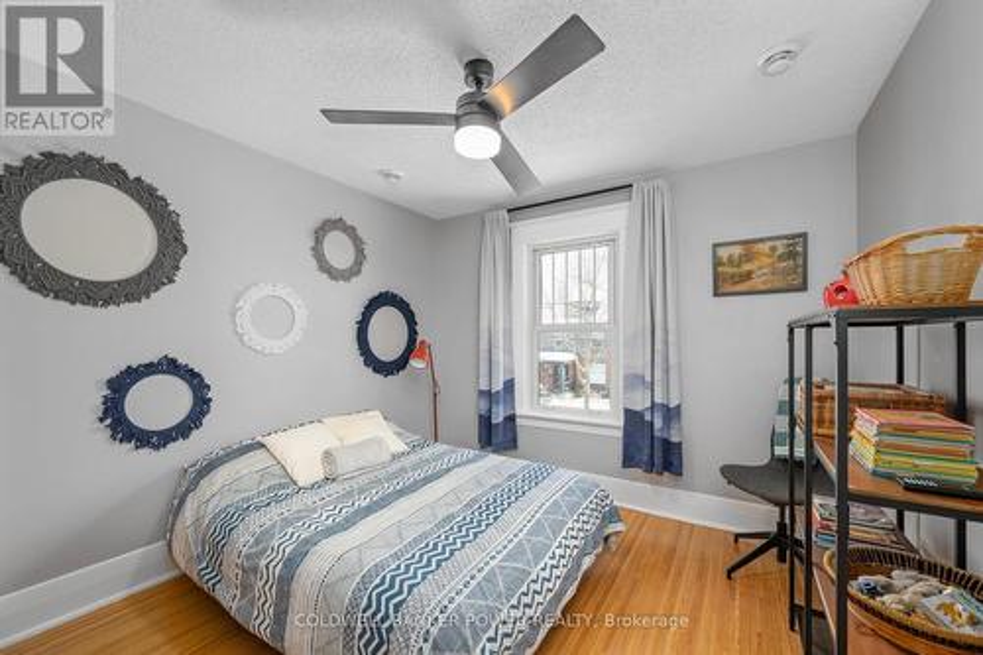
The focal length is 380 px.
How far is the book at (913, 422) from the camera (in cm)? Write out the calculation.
Edges: (853, 420), (973, 428)
Physical size ≈ 30.0 cm
Apparent size = √((973 - 853)² + (428 - 420)²) = 120 px
Depth = focal length · physical size / apparent size = 380 · 30.0 / 120 = 95.0 cm
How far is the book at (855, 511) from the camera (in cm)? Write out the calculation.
Edges: (812, 507), (895, 524)
Physical size ≈ 33.6 cm
Apparent size = √((895 - 812)² + (524 - 507)²) = 85 px
Depth = focal length · physical size / apparent size = 380 · 33.6 / 85 = 150.2 cm
